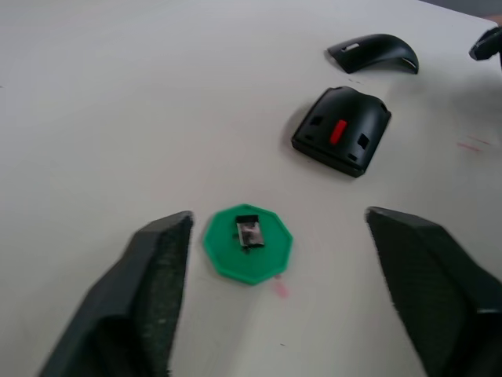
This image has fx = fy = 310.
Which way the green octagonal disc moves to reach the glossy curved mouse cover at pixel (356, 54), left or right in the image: right.
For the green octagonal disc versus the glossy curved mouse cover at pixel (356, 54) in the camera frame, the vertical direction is down.
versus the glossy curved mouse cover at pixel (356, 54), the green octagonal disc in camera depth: closer
